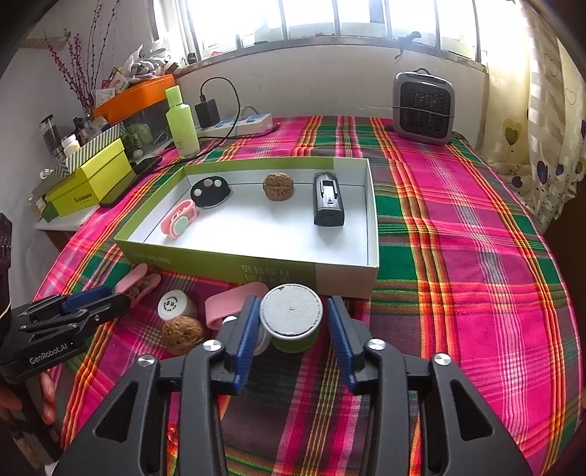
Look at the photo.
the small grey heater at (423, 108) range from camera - 29 centimetres
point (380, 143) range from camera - 33 centimetres
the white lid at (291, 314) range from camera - 11 centimetres
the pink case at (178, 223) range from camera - 21 centimetres
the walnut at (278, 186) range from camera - 22 centimetres
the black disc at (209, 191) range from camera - 24 centimetres
